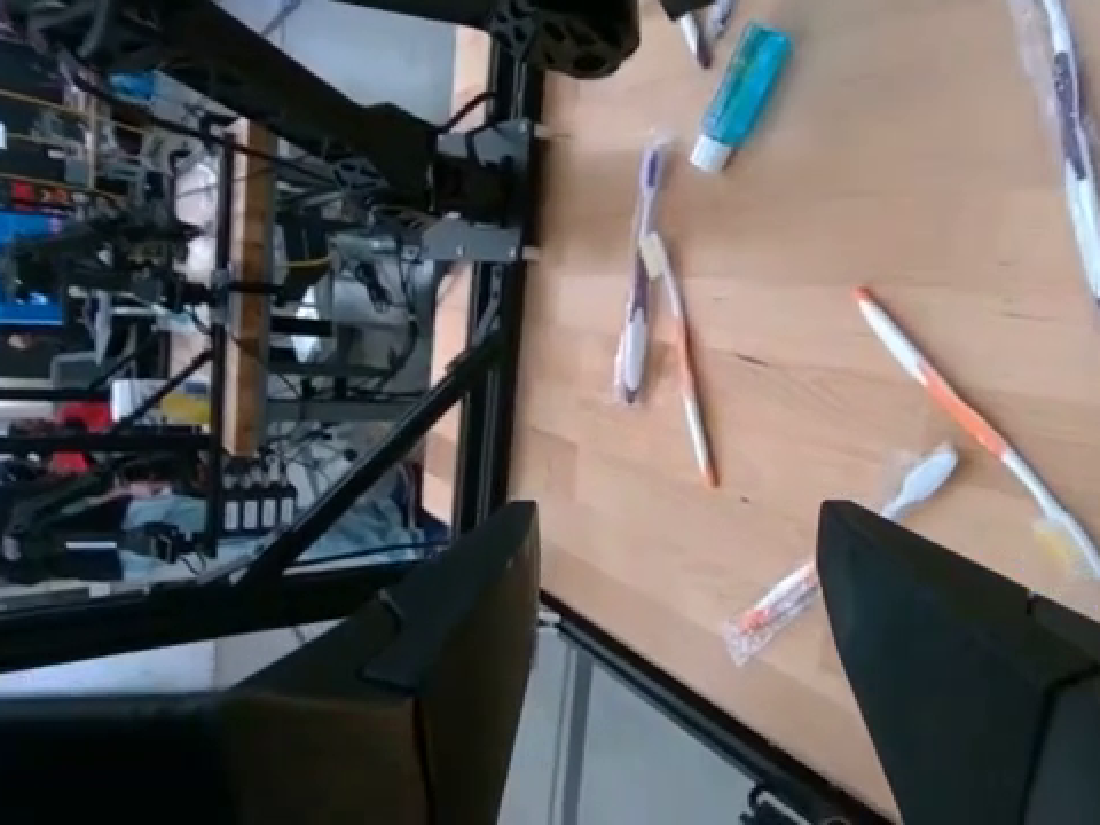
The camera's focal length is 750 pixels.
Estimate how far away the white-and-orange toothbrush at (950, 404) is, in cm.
35.6
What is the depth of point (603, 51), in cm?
41.1
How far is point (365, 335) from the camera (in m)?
2.77
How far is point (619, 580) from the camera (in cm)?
57.7
